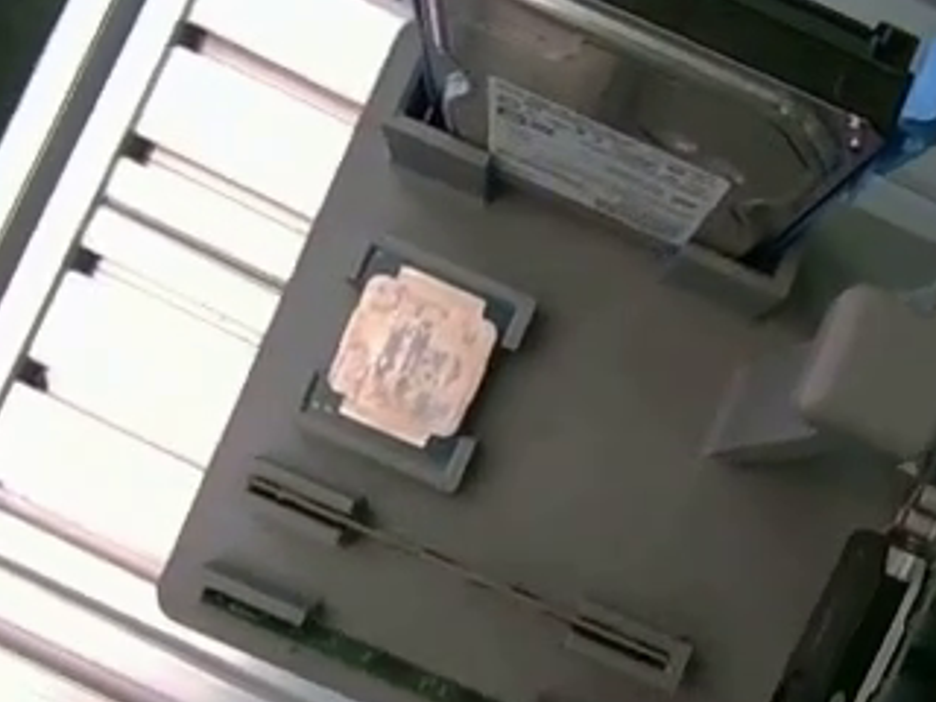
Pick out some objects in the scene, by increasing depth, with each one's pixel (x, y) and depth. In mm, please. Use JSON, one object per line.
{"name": "gray plastic block", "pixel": [440, 156], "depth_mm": 335}
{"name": "gray plastic block", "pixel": [700, 270], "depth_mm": 338}
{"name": "gray plastic block", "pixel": [291, 609], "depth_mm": 341}
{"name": "gray plastic block", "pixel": [291, 501], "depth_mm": 345}
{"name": "CPU processor", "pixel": [410, 358], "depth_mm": 351}
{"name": "gray plastic block", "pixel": [609, 639], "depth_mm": 353}
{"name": "gray plastic block", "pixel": [513, 311], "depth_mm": 354}
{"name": "gray plastic block", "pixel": [443, 469], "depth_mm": 354}

